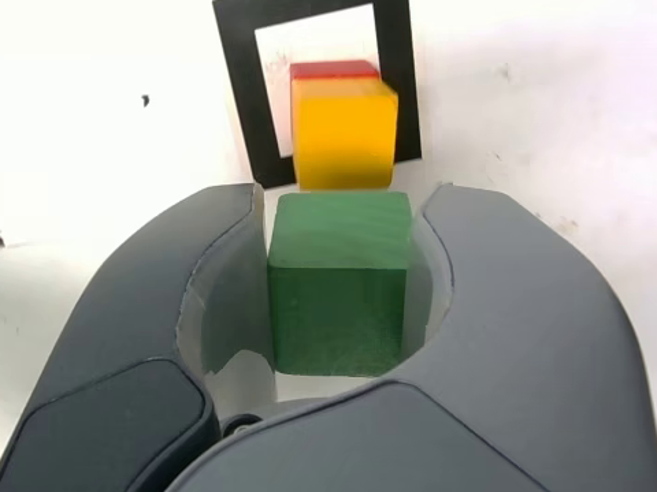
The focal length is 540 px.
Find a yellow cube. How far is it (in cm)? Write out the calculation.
Pixel: (344, 118)
Edges: (293, 133), (394, 133)
Span in the image = 394 − 293 = 101 px
Actual span ≈ 4.0 cm
Depth = focal length × actual span / span in the image = 540 × 4.0 / 101 = 21.4 cm
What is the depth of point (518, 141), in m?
0.303
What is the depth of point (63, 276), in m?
0.341
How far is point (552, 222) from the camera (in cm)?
32.7
